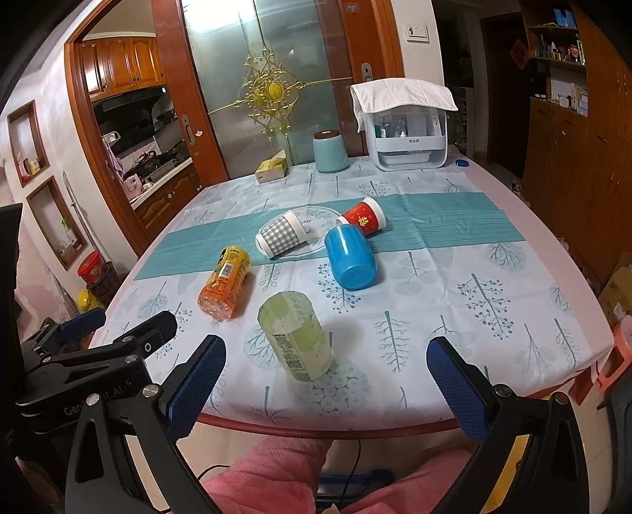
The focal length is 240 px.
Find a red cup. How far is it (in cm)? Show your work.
Position in the image: (367, 214)
Edges: (354, 207), (372, 232)
Span in pixels = √((372 - 354)² + (232 - 207)²) = 31 px
True span ≈ 6.2 cm
Distance from the camera = focal length × true span / span in pixels = 240 × 6.2 / 31 = 48.0 cm
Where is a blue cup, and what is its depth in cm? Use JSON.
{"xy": [354, 268], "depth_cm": 35.9}
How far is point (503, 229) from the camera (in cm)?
43.9
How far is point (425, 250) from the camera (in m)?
0.436
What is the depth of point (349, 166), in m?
0.825
